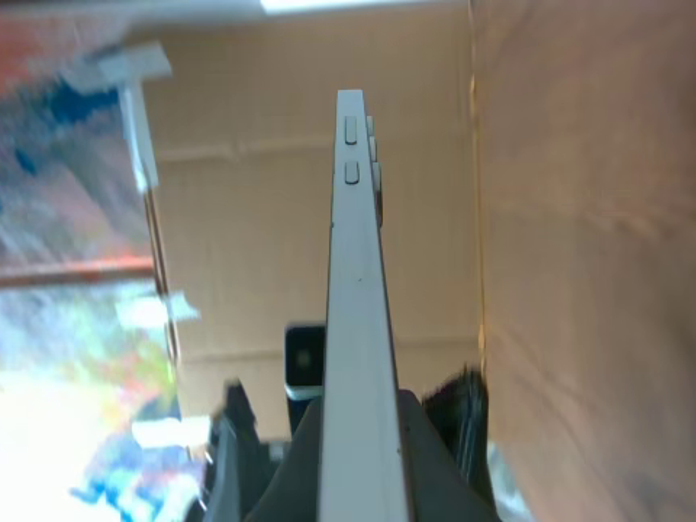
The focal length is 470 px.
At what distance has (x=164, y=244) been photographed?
2.859 feet

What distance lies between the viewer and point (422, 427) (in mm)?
80

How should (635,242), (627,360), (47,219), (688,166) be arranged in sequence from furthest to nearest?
(47,219) → (627,360) → (635,242) → (688,166)

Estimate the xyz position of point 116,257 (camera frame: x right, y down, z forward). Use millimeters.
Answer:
(-433, -7, 879)

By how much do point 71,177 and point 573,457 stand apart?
2.980 ft

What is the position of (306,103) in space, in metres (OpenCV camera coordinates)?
(-0.072, -0.273, 0.814)

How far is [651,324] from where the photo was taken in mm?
353

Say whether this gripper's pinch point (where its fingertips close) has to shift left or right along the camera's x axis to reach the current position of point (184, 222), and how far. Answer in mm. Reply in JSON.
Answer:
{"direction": "left", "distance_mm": 299}

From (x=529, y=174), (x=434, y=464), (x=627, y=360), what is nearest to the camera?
(x=434, y=464)

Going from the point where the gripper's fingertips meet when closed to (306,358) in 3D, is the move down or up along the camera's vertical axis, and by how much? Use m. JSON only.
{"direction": "down", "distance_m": 0.023}

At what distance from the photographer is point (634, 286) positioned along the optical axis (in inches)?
14.60

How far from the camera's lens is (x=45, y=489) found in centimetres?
95.9

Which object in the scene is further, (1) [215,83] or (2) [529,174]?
(1) [215,83]

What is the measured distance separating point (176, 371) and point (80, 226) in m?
0.327

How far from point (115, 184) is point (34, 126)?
0.583 feet

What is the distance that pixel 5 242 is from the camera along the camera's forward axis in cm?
88.0

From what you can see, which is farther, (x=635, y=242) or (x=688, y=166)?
(x=635, y=242)

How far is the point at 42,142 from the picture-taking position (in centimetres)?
84.9

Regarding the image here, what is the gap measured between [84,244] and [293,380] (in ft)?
2.514

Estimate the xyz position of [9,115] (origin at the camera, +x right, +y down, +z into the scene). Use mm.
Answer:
(-613, -264, 842)

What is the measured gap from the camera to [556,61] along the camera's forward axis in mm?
483

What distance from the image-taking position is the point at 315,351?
0.279 meters

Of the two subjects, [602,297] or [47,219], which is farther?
[47,219]

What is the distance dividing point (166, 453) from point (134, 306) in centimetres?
30.6

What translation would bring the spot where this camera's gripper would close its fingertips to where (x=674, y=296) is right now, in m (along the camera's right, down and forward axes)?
(0.226, -0.010, 0.228)

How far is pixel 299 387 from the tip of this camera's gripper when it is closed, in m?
0.184

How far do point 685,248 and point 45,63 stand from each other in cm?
97.9
